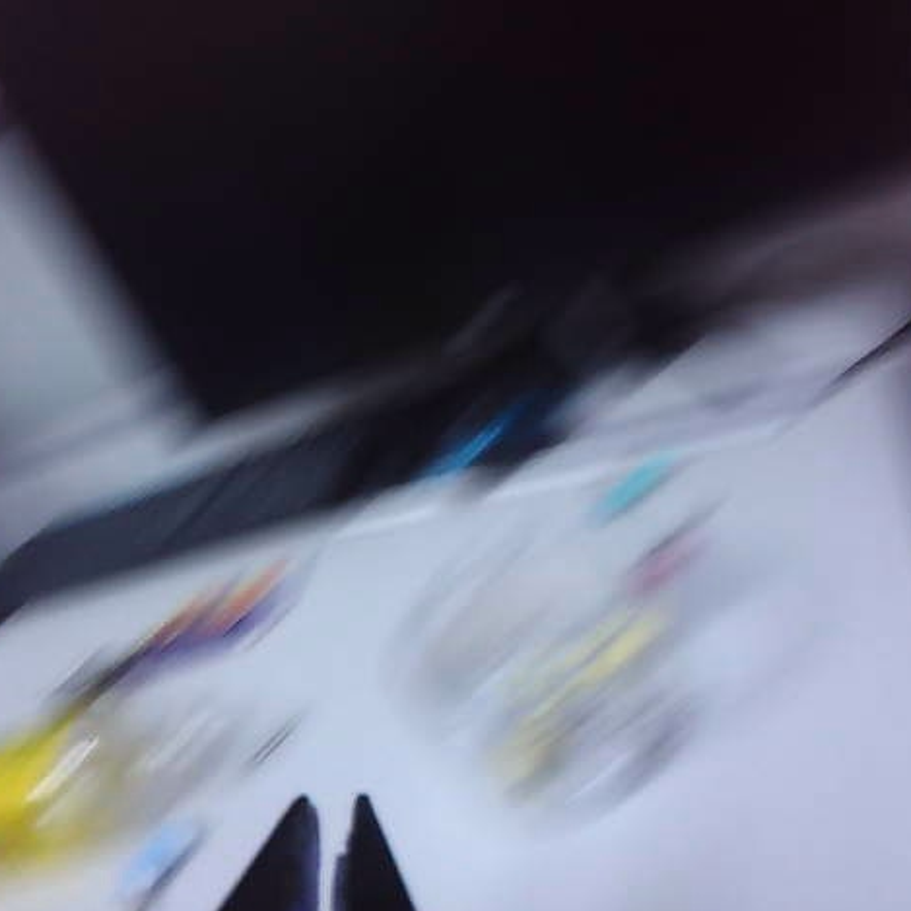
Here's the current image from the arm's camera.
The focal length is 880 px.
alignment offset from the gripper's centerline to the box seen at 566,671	Right: 68 millimetres and down: 197 millimetres.
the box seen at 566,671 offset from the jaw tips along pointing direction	221 millimetres.
